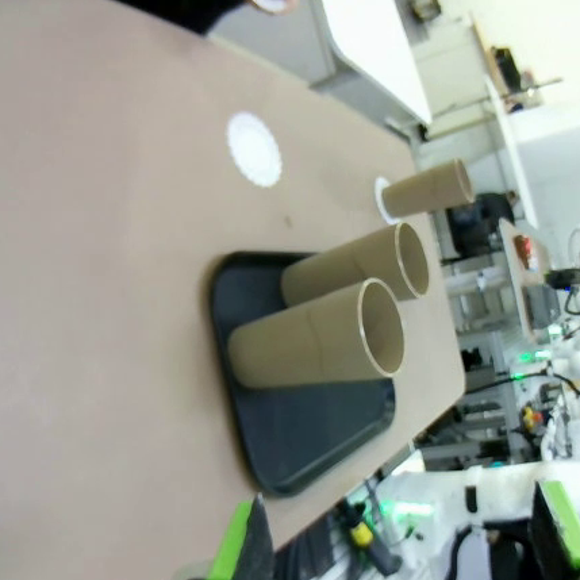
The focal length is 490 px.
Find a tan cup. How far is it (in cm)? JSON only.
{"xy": [342, 335], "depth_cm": 39.1}
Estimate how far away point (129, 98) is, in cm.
40.3
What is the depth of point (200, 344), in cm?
44.4
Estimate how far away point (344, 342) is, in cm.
39.1
